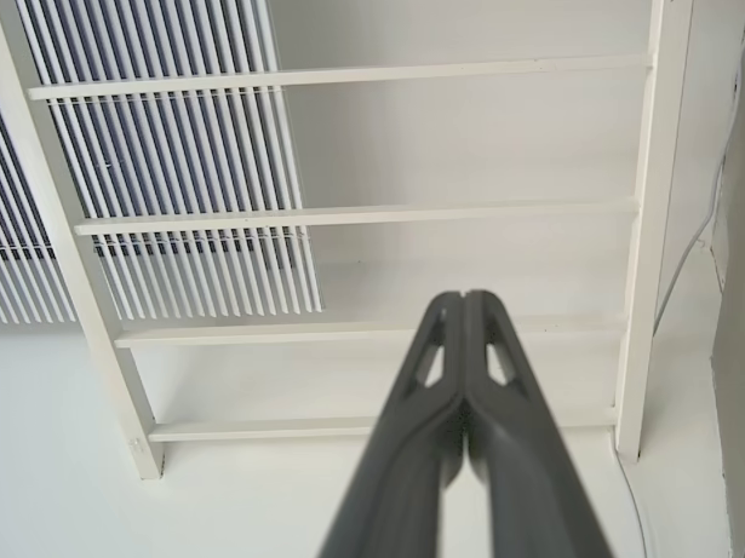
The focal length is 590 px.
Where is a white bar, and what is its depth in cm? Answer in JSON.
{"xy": [584, 62], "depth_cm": 73.6}
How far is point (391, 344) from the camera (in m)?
1.071
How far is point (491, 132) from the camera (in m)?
1.022
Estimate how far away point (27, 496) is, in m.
1.016
